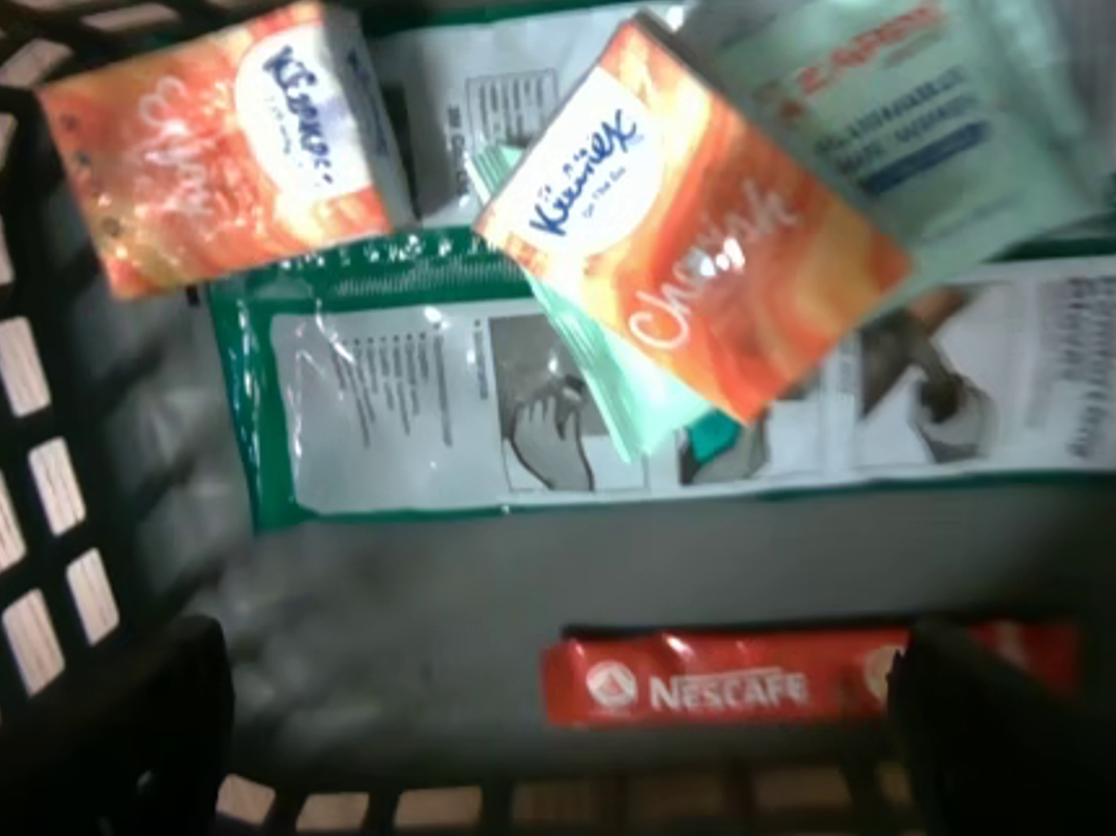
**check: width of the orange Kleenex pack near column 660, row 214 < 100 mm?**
Yes

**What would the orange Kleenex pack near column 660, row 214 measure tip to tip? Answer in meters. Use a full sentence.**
At its longest, the orange Kleenex pack near column 660, row 214 measures roughly 0.071 m.

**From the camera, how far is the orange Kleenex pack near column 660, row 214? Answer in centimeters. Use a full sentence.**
The range from the camera to the orange Kleenex pack near column 660, row 214 is 16.5 cm.

